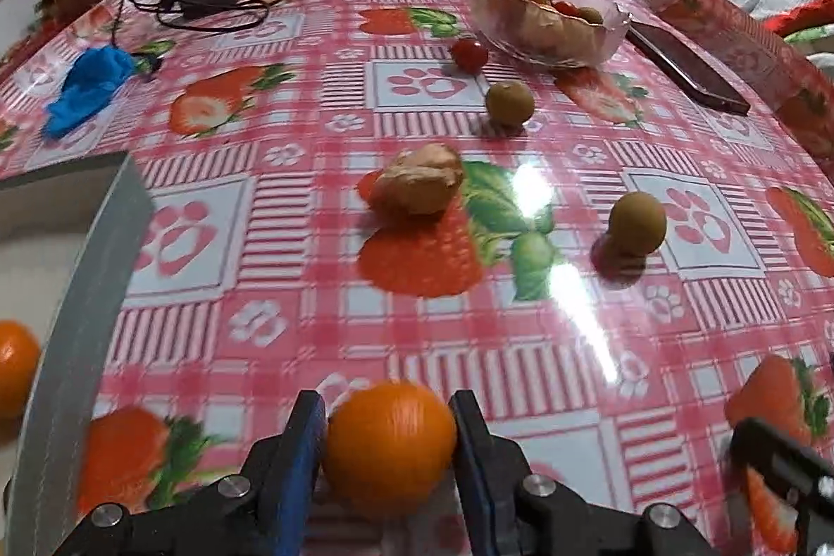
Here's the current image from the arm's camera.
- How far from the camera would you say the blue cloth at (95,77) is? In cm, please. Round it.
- About 25 cm.
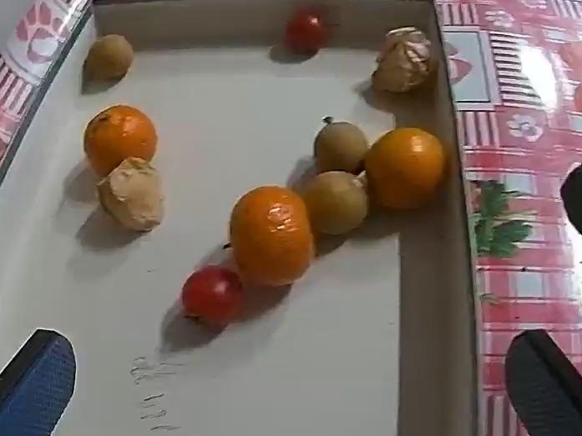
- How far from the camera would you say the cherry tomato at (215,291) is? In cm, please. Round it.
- About 19 cm.
